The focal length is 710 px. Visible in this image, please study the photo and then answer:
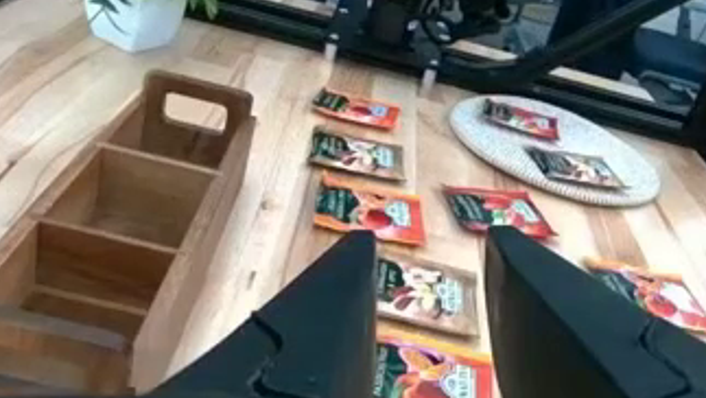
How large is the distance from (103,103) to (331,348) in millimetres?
504

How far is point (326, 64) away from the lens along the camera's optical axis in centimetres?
72.1

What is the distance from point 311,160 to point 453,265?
0.14 metres

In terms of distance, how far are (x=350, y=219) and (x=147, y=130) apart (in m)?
0.14

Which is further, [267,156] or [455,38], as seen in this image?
[455,38]

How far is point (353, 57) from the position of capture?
0.74 meters

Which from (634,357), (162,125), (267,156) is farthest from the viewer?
(267,156)

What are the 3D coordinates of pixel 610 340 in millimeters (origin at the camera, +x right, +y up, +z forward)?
(25, -14, 70)

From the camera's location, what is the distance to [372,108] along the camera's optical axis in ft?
2.11

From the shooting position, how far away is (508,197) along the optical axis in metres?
0.55

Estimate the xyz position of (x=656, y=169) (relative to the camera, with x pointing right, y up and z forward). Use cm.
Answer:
(29.9, 2.9, 68.6)

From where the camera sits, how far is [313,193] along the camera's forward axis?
0.49 meters

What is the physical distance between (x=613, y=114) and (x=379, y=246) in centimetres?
42.7

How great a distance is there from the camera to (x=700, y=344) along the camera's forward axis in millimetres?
69

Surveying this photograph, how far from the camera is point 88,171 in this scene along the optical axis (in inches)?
14.75

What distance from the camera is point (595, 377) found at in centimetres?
6.7

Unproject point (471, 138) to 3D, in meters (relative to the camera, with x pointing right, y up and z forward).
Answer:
(0.104, 0.054, 0.620)

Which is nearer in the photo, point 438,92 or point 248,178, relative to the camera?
point 248,178

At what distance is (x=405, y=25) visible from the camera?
73.1cm

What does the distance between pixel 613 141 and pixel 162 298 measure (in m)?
0.54

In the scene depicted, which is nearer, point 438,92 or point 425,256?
point 425,256

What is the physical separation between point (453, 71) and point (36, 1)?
1.390ft

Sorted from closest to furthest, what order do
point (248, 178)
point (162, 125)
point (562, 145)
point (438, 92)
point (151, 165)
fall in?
1. point (151, 165)
2. point (162, 125)
3. point (248, 178)
4. point (562, 145)
5. point (438, 92)
